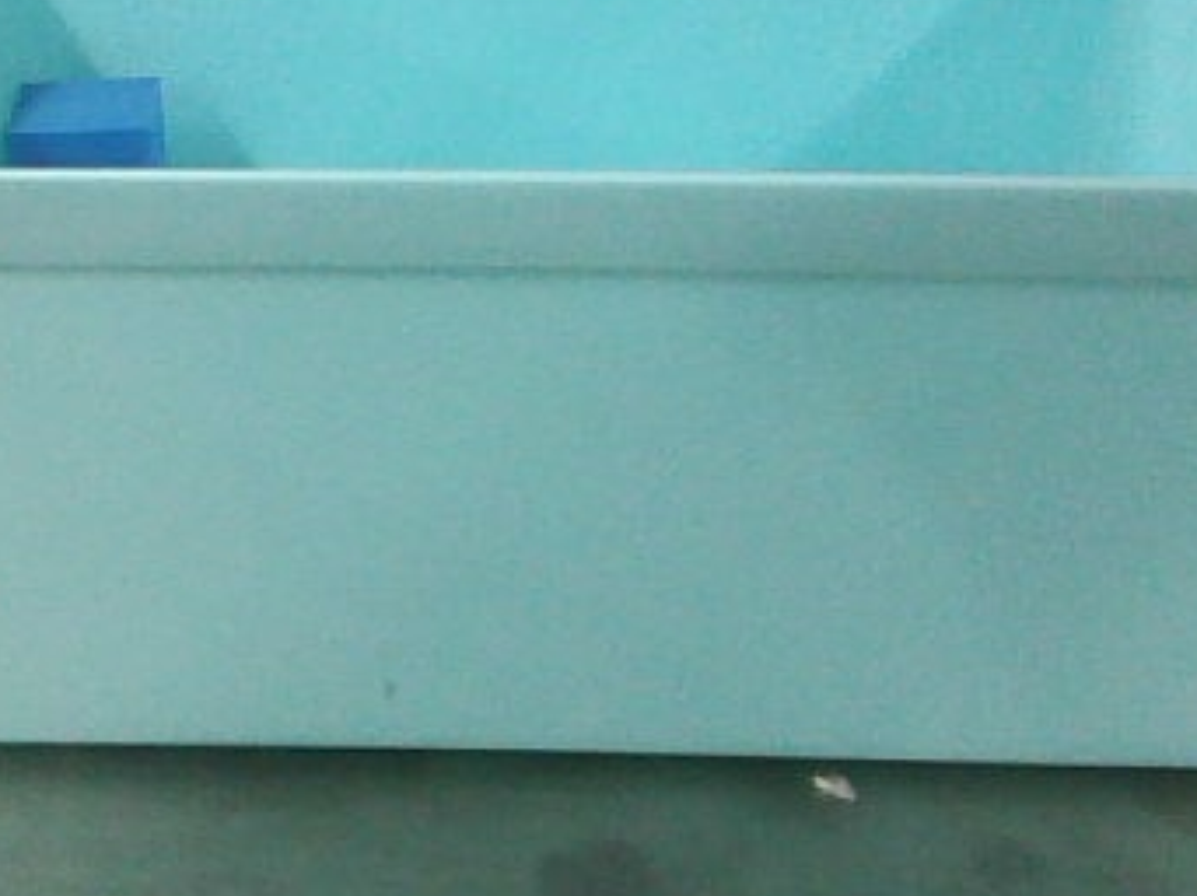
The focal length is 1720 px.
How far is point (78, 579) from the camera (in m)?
0.25
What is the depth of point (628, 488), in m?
0.24
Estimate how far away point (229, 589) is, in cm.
25.1
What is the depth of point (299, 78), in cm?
46.1
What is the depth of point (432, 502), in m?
0.24
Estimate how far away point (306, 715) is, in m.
0.26
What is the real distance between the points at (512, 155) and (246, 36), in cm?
7.8
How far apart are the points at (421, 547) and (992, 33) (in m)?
0.27
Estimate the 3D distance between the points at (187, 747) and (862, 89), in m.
0.27
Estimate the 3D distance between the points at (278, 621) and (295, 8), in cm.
23.1
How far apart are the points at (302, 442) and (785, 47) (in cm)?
24.7
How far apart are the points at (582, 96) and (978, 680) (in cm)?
23.2
